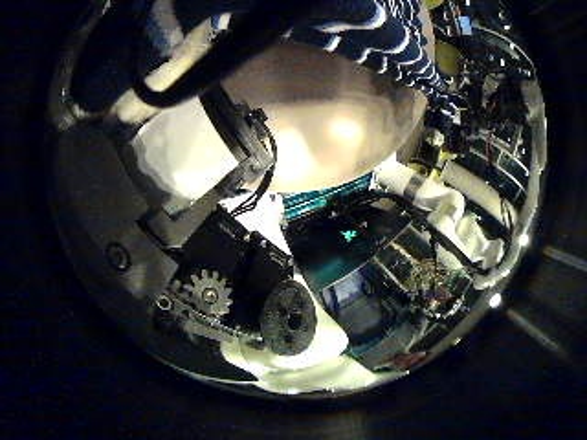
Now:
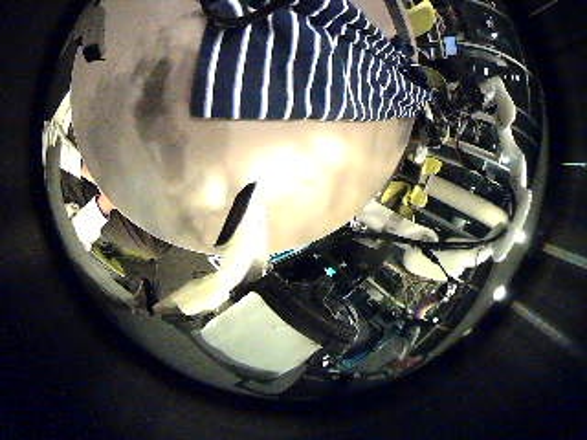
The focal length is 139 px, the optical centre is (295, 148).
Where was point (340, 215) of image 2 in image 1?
[362, 159]
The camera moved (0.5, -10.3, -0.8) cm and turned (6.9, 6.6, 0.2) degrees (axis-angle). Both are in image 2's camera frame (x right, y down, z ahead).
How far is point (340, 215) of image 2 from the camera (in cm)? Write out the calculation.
In image 1: (362, 159)
Lens distortion: too large to triangulate
Estimated depth ~ 30.6 cm
